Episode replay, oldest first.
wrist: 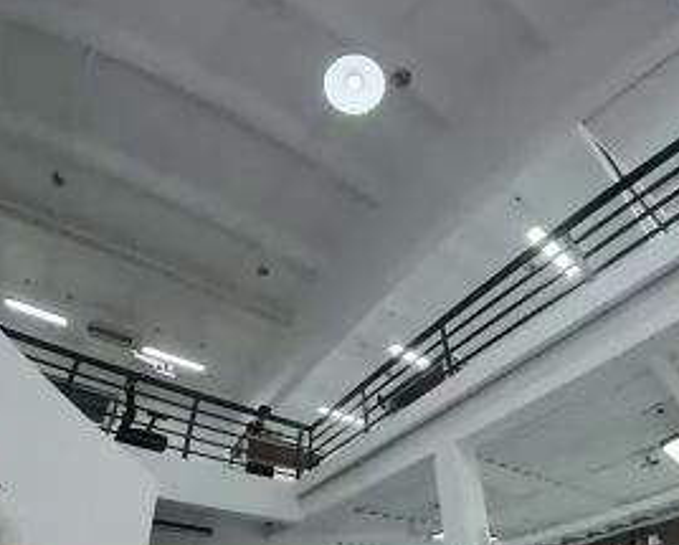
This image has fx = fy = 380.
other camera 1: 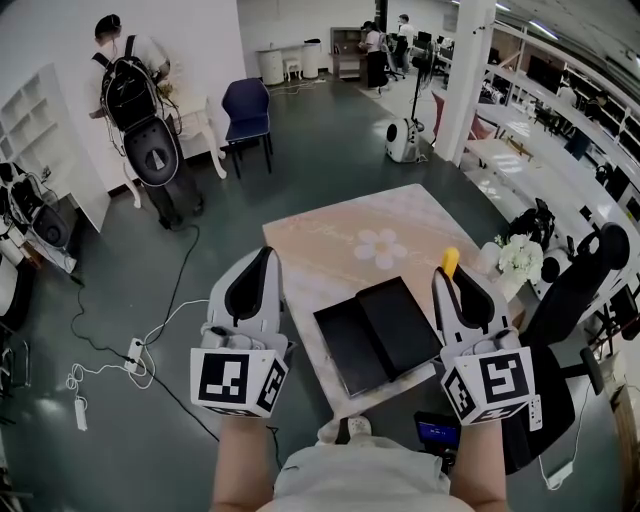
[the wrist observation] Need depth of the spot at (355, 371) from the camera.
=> 7.84 metres
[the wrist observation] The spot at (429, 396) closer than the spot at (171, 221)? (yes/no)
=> Yes
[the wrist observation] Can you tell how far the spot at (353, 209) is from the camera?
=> 5.91 metres
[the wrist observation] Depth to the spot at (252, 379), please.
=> 8.10 metres
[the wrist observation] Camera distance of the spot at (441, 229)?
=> 4.68 metres
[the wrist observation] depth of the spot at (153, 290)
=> 6.65 metres
